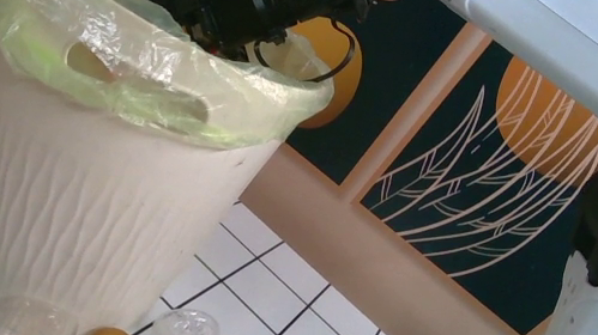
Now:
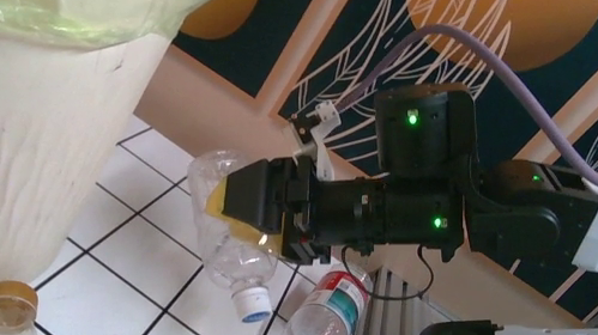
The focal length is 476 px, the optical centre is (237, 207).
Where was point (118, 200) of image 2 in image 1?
[206, 267]
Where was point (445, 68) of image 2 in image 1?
[531, 179]
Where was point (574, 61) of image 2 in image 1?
out of view
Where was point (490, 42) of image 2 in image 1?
[580, 159]
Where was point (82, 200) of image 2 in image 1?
[183, 265]
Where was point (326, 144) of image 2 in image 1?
[404, 236]
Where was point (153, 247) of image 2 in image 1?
[233, 314]
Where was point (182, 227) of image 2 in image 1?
[260, 299]
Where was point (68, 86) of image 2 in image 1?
[200, 176]
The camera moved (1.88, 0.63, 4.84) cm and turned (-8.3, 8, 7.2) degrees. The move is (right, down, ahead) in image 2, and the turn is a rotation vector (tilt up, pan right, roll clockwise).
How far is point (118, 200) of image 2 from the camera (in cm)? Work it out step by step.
In image 1: (206, 267)
Lens distortion: small
Without the rotation = (206, 267) rotated by (8.3, -8, -7.2) degrees = (142, 206)
Disparity in x = 142 − 118 = 24 px
Pixels from centre = 142 − 237 = -95 px
Depth = (focal length × move right − pixels from centre × move ahead) / disparity = (476 × 1.88 − (-95) × 4.84) / 24 = (894.88 − (-459.8)) / 24 = 1354.68 / 24 = 56.4 cm
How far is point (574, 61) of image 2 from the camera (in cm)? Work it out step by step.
In image 1: out of view, so can't triangulate
Estimated depth ≈ 57.7 cm
